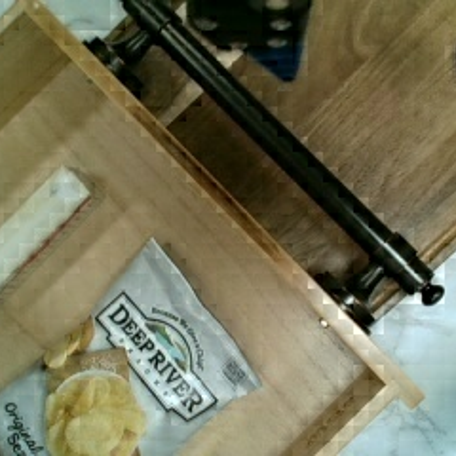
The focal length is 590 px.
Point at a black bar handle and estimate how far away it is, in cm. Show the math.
Location: (390, 251)
Edges: (272, 159), (293, 137)
Span in the image = √((293 - 272)² + (159 - 137)²) = 30 px
Physical span ≈ 2.0 cm
Depth = focal length · physical span / span in the image = 590 · 2.0 / 30 = 39.3 cm
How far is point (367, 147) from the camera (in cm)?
44.8
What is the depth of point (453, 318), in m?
0.445
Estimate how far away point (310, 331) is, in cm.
42.5
